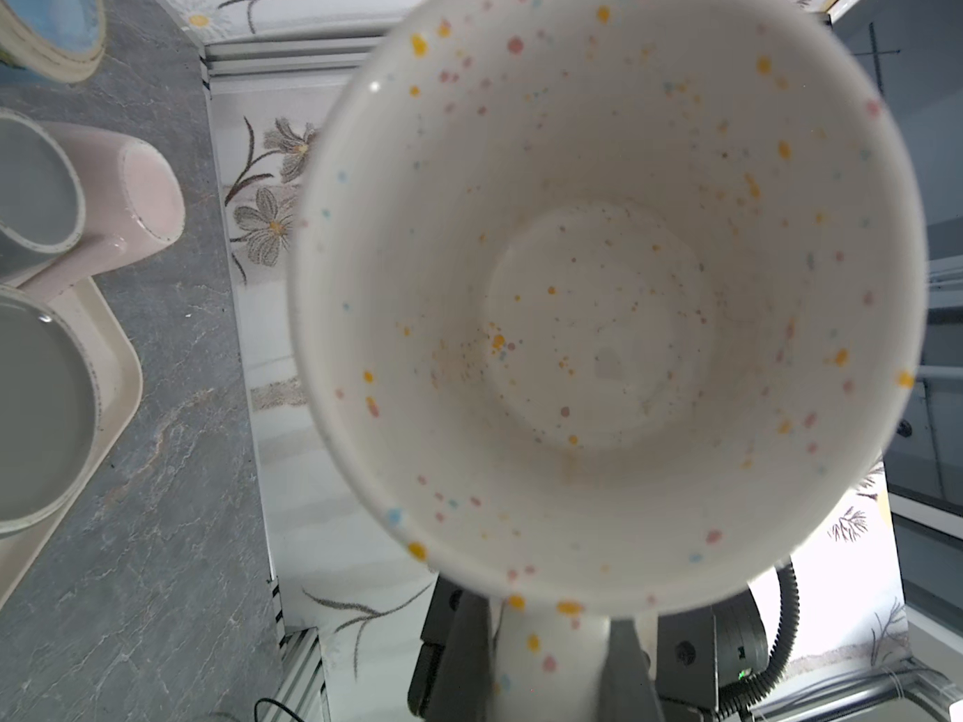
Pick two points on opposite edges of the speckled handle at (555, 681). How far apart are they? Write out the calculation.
Actual span: about 1.5 cm
Edge pixels: (494, 675), (600, 687)
Span in pixels = sqrt((600 - 494)^2 + (687 - 675)^2) = 107 px
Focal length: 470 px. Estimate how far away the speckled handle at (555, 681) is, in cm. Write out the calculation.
Distance = focal length * actual span / span in pixels = 470 * 1.5 / 107 = 6.6 cm
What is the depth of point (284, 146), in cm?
63.7
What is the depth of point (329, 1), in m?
0.583
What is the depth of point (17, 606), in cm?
25.9
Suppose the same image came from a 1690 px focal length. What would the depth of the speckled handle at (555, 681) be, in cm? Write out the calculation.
Distance = focal length * actual span / span in pixels = 1690 * 1.5 / 107 = 23.7 cm
